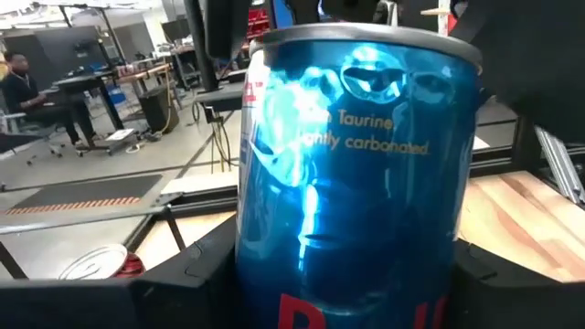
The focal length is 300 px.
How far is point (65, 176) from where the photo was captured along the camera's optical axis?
126.78 inches

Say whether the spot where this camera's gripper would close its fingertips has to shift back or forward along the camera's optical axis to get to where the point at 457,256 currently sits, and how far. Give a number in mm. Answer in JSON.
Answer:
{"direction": "back", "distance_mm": 42}

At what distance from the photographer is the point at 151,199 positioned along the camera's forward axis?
2.46 m

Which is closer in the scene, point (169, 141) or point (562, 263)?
point (562, 263)

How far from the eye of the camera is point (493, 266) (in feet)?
0.21

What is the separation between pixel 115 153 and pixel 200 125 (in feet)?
3.59

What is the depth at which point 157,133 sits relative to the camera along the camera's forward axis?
13.061 feet

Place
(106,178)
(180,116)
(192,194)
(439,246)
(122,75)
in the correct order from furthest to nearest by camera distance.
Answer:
1. (180,116)
2. (122,75)
3. (106,178)
4. (192,194)
5. (439,246)

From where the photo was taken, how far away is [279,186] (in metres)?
0.06

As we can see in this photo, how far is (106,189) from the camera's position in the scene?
9.075ft

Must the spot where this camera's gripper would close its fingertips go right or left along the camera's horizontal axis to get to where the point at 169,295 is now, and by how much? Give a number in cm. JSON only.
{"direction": "left", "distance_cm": 2.9}

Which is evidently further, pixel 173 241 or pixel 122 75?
pixel 122 75

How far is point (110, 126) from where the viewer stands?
13.660 feet

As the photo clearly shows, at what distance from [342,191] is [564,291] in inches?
1.40

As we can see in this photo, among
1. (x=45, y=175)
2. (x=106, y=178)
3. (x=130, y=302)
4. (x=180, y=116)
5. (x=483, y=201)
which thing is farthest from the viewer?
(x=180, y=116)

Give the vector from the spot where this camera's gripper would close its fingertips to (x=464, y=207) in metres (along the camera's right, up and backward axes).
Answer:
(0.266, -0.047, -0.369)

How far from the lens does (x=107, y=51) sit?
357.8 cm

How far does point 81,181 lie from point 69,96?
1.14 m

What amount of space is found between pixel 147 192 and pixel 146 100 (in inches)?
70.00

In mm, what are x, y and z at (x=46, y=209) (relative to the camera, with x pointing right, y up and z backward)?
(-2225, -381, -2615)

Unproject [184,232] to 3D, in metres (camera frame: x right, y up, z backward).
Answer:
(-0.207, -0.122, -0.550)

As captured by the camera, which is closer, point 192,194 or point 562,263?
point 562,263

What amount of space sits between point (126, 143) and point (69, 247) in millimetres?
2065

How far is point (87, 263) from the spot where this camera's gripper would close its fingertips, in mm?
238

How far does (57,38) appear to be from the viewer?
3169mm

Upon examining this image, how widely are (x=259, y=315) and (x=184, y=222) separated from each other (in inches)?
21.87

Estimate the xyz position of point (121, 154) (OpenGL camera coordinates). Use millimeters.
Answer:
(-2096, 147, -3541)
